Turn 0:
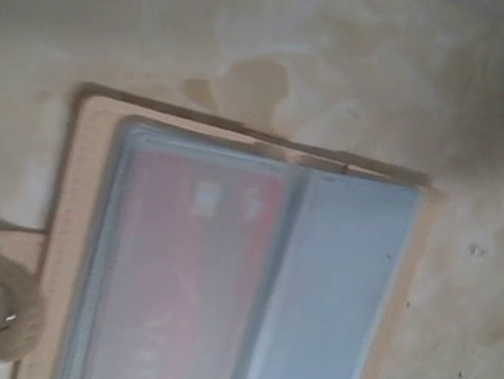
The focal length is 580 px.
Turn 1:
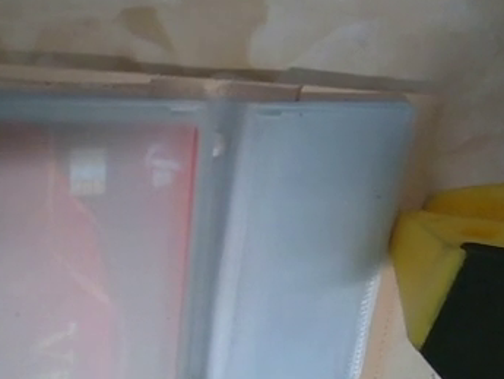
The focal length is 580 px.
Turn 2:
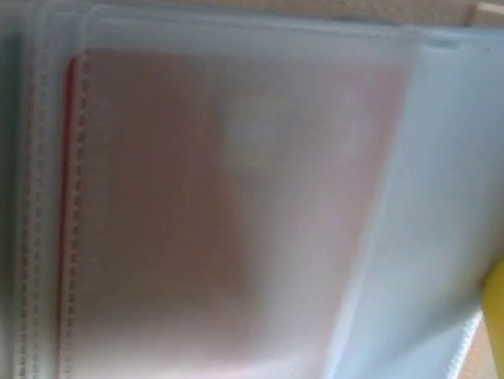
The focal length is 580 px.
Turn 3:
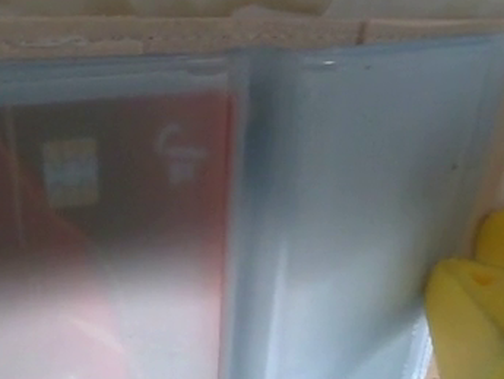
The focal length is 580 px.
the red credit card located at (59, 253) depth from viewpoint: 9 centimetres
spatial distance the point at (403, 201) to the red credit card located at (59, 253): 8 centimetres
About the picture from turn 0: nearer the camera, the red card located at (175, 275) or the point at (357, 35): the red card located at (175, 275)
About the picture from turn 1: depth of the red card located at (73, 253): 13 centimetres
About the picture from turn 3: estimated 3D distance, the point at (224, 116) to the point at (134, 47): 2 centimetres
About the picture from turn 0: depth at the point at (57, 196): 15 centimetres
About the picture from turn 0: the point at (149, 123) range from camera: 16 centimetres
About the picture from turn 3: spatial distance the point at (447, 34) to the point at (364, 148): 4 centimetres
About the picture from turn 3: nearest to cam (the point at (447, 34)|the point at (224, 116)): the point at (224, 116)
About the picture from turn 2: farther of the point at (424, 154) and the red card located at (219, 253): the point at (424, 154)
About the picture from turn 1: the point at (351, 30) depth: 17 centimetres
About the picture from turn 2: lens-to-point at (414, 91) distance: 10 centimetres
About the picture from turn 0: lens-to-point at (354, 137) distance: 22 centimetres
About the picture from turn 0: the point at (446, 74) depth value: 24 centimetres
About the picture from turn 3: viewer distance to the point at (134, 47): 9 centimetres
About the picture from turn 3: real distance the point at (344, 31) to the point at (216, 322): 6 centimetres
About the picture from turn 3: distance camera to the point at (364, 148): 11 centimetres
